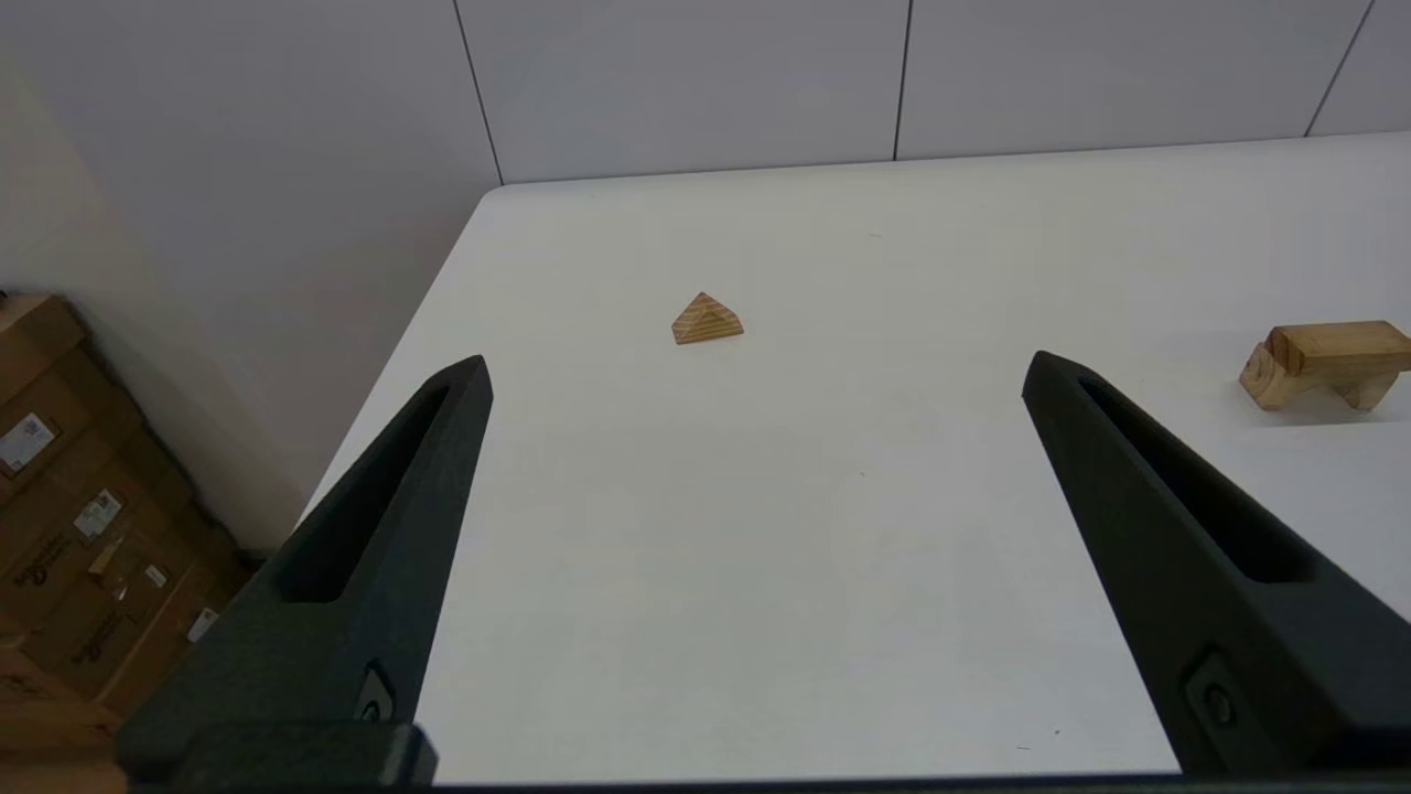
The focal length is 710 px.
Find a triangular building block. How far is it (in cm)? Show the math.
Location: (707, 320)
Opposite edges: (674, 322), (732, 311)
Size in pixels = sqrt((732 - 674)^2 + (322 - 311)^2) = 59 px
True size: about 4.2 cm
Depth = focal length * true size / size in pixels = 710 * 4.2 / 59 = 50.5 cm
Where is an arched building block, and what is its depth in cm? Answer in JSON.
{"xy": [1268, 382], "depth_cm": 40.7}
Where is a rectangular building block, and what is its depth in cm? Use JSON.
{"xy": [1338, 343], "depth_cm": 38.8}
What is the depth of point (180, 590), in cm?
111.6
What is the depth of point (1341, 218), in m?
0.585
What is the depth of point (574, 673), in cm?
31.7
